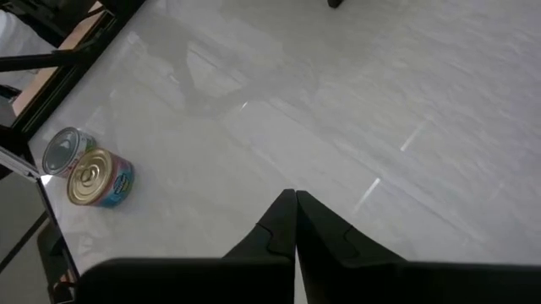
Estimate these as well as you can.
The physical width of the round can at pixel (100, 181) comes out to 93 millimetres.
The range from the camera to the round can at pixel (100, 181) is 378 millimetres.
